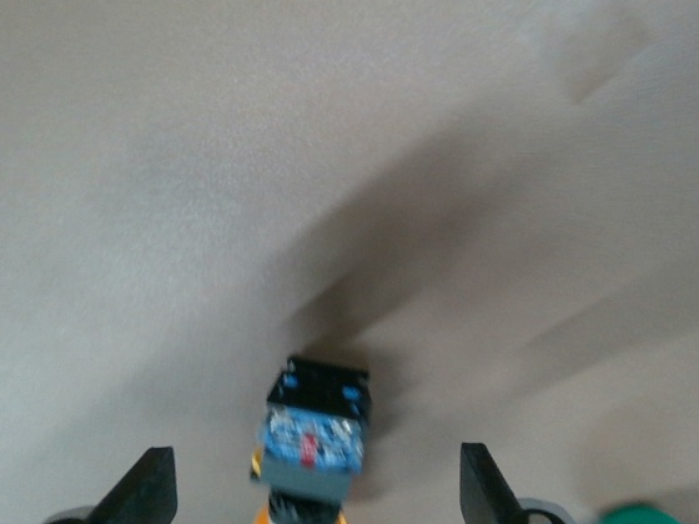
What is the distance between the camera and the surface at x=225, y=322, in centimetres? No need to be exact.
About 18 cm from the camera.
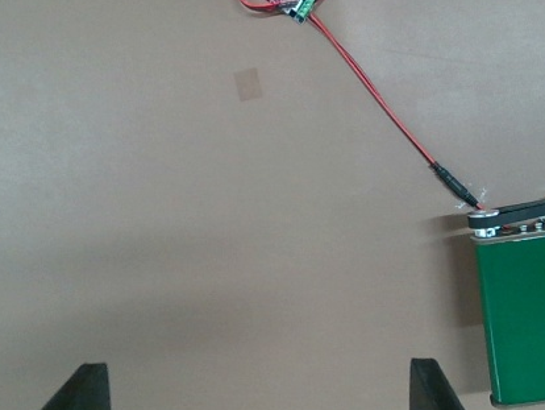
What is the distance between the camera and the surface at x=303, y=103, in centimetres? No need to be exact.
About 51 cm from the camera.
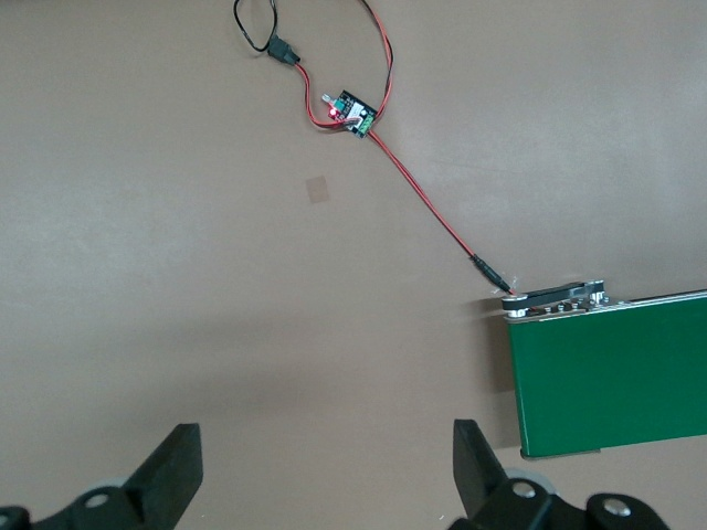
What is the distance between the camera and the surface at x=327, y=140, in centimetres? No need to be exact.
About 51 cm from the camera.
